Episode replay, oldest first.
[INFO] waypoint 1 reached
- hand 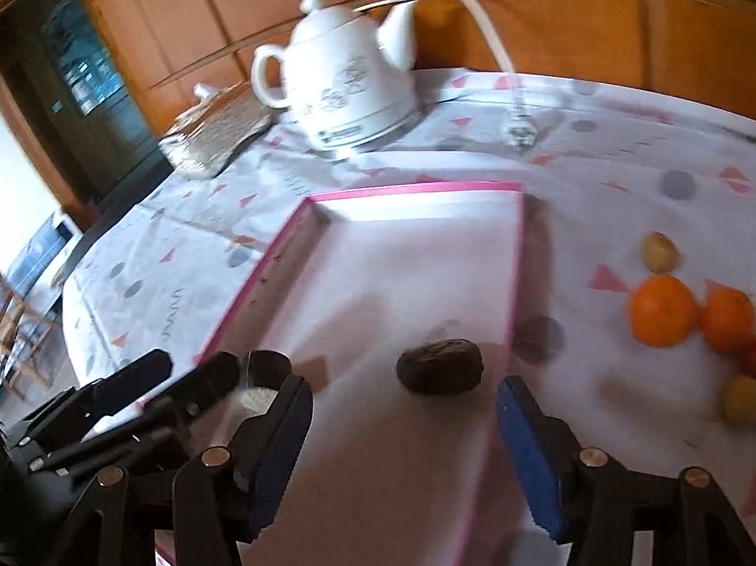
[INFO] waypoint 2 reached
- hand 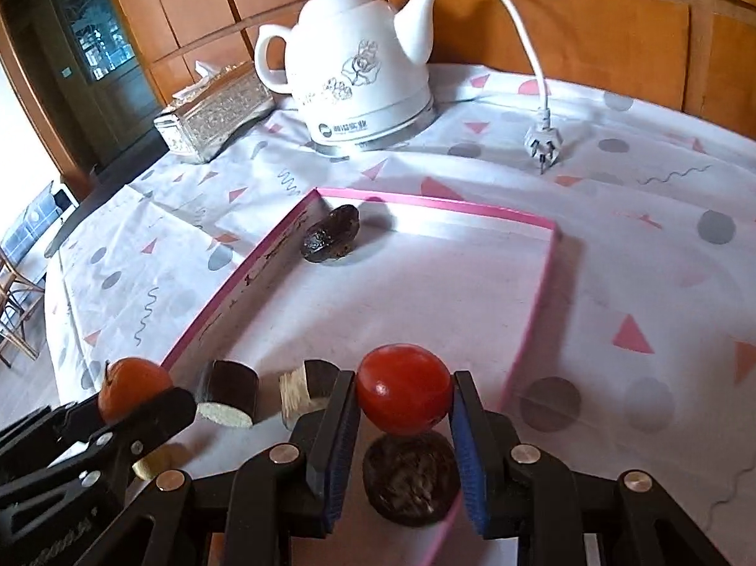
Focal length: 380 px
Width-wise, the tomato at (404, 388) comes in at 0.029 m.
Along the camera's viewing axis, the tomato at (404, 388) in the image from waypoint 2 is 0.106 m out.
